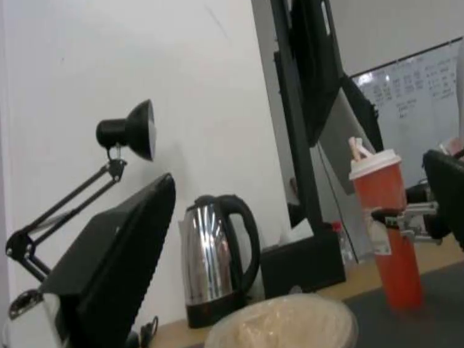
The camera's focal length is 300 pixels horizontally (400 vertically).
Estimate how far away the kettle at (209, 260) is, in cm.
77.5
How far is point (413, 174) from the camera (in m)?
2.913
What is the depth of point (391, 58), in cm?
281.6
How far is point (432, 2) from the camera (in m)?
2.836
